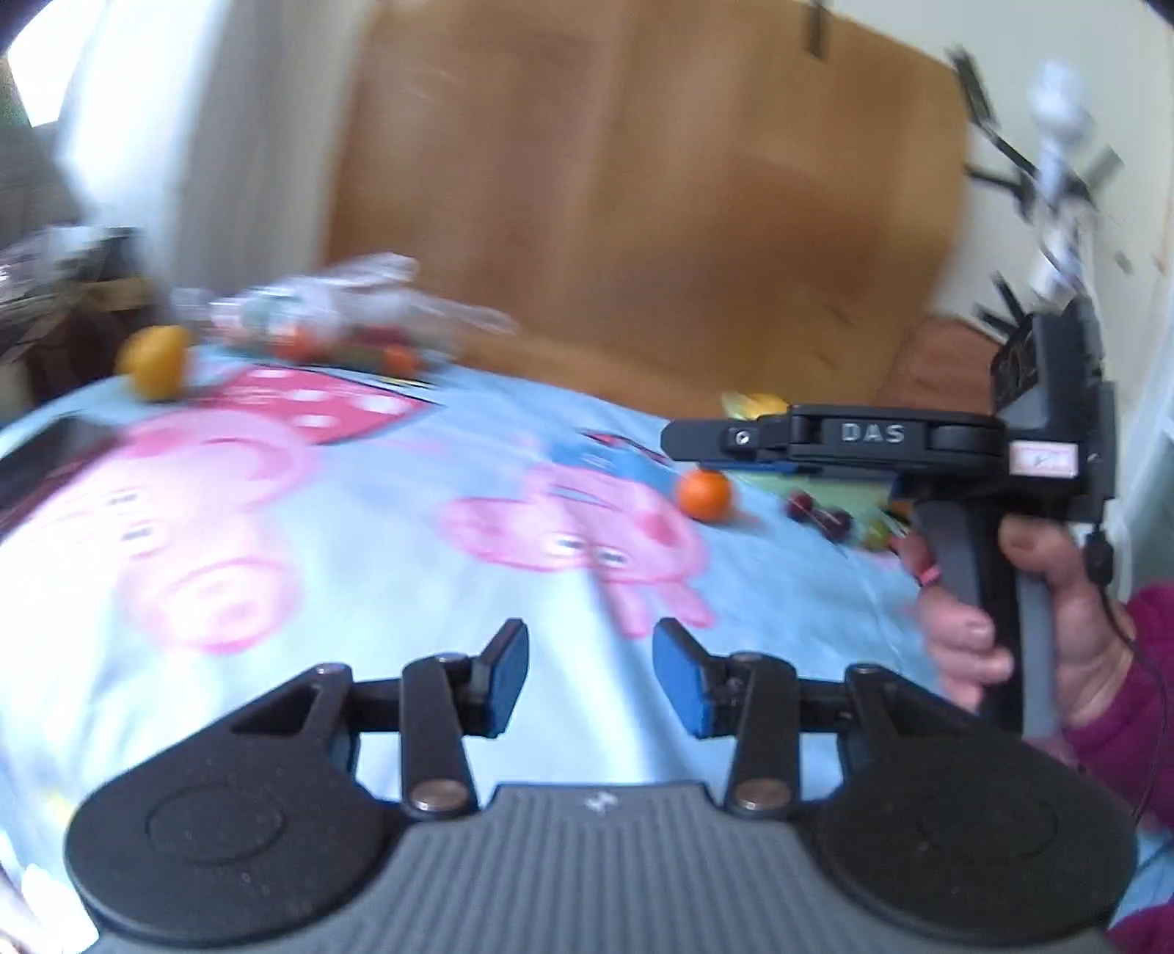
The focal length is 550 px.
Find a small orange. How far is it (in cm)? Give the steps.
Location: (705, 496)
Edge pixels: (676, 496), (734, 496)
Size in the image = 734 − 676 = 58 px
True size ≈ 4.1 cm
Depth = focal length × true size ÷ size in the image = 550 × 4.1 ÷ 58 = 38.9 cm
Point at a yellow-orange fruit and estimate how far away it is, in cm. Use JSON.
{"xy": [156, 362], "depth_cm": 31.3}
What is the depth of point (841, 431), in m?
0.18
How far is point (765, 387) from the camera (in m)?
0.62
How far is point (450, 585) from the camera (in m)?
0.25
